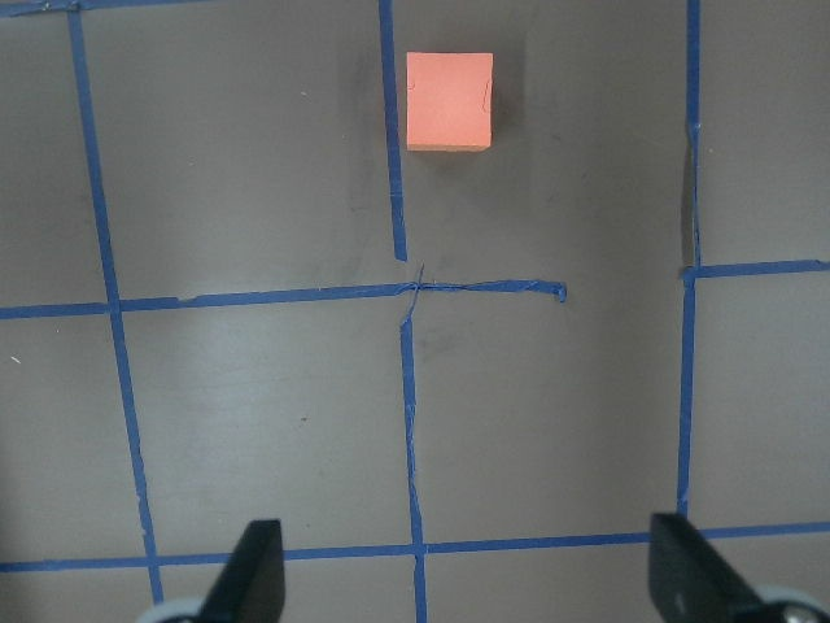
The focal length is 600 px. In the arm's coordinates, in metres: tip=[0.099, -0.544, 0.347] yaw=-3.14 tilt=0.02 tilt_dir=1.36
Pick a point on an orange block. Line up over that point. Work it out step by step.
Orange block: at (448, 85)
Spot straight below the gripper: (437, 330)
Gap right in the picture ≈ 0.009 m
Gap up in the picture ≈ 0.182 m
Picture right, in the arm's axes = (cos(yaw), sin(yaw)) = (cos(-3.14), sin(-3.14)) = (-1.000, -0.002)
Picture up, in the arm's axes = (-sin(yaw), cos(yaw)) = (0.002, -1.000)
Move = gap right * picture right + gap up * picture up = 0.009 * (-1.000, -0.002) + 0.182 * (0.002, -1.000) = (-0.009, -0.182) m
Target = tip + move = (0.099, -0.544) + (-0.009, -0.182) = (0.090, -0.726) m
Length of the move = sqrt((-0.009)^2 + (-0.182)^2) = 0.182 m
Lined up already (within 0.02 m)? 0.182 >= 0.02, so no
